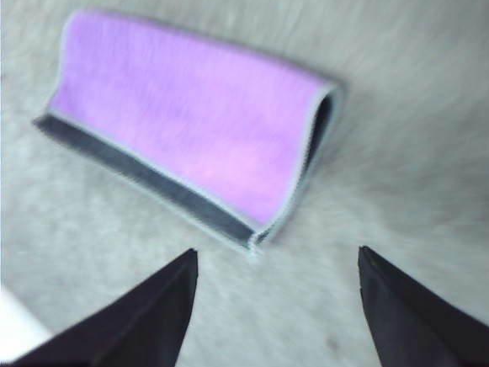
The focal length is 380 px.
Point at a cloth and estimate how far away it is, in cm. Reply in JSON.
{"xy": [189, 124], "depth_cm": 27.0}
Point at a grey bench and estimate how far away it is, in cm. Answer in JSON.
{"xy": [429, 96], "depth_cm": 20.5}
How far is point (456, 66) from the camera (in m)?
0.20
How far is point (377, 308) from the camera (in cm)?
10.4
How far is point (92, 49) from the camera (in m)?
0.31
